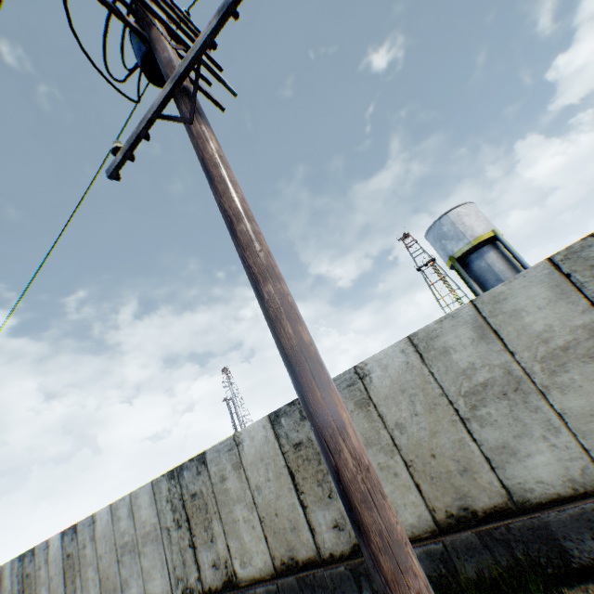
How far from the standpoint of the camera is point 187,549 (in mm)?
7656

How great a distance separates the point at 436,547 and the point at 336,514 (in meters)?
1.78

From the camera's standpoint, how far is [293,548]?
6098 mm

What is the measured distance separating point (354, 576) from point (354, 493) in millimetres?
5830

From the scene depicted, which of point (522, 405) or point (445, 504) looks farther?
point (445, 504)

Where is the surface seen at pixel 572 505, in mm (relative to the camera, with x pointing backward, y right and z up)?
(-4012, 3717, -2814)

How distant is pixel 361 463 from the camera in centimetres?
140

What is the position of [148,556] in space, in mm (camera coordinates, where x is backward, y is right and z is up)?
(-8383, -4178, -7322)

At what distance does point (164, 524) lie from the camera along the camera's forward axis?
823 cm

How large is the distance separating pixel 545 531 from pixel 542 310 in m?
3.08

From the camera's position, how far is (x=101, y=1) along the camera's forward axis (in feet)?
9.68

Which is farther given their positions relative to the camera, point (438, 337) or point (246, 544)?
point (246, 544)

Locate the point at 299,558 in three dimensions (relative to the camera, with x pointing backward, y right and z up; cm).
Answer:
(-600, 5, -528)

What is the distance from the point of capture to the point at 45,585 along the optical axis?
1122cm

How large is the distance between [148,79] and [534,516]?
8.17 metres

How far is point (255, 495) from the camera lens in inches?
267

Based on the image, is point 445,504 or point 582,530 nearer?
point 582,530

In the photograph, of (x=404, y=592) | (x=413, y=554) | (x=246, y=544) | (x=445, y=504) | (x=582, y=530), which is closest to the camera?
(x=404, y=592)

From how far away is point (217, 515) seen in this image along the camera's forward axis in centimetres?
729

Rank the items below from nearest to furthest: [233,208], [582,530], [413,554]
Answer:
[413,554], [233,208], [582,530]

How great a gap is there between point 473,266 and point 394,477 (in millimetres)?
19790

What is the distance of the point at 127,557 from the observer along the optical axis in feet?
29.1

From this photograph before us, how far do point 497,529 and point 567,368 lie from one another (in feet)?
8.51
